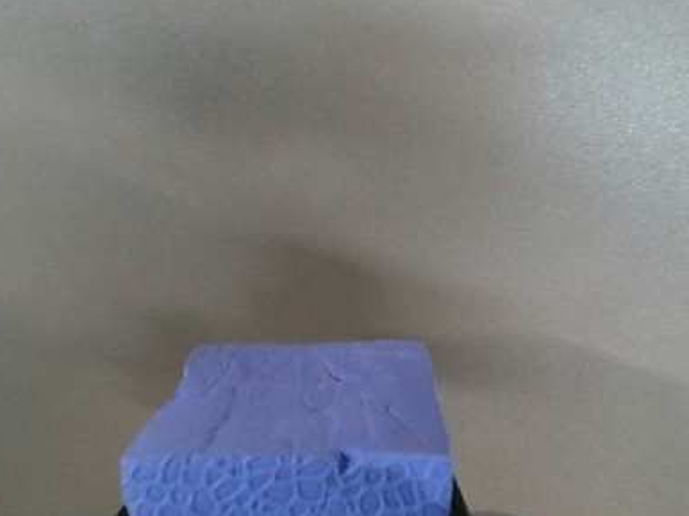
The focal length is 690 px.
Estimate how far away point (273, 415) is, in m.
0.129
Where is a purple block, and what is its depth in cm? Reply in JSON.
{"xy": [288, 486], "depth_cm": 11.2}
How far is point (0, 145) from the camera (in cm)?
23.3
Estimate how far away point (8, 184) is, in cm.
23.5
